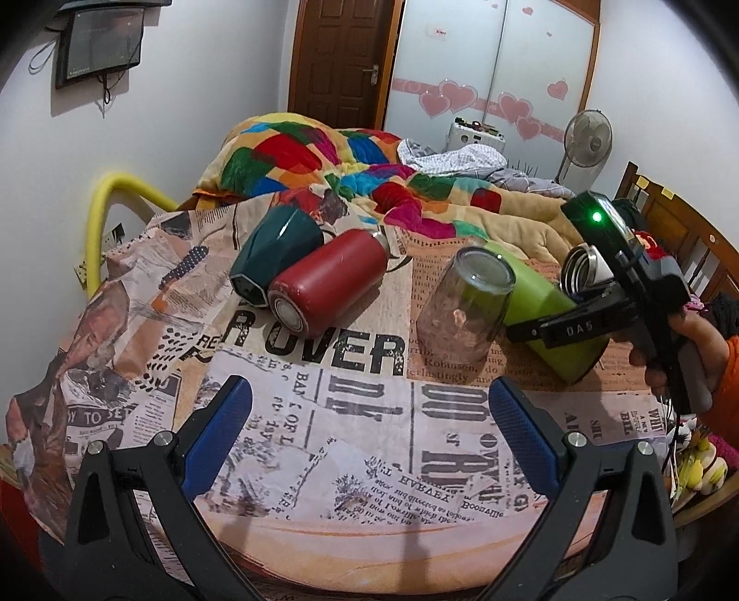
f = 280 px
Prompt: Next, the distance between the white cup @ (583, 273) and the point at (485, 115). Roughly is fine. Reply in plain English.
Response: From the white cup @ (583, 273) to the point at (485, 115) it is 1935 mm.

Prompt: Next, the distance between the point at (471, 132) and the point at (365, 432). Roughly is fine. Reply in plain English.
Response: From the point at (471, 132) to the point at (365, 432) it is 1806 mm.

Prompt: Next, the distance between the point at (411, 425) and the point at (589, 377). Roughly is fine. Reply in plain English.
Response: From the point at (411, 425) to the point at (589, 377) it is 213 mm.

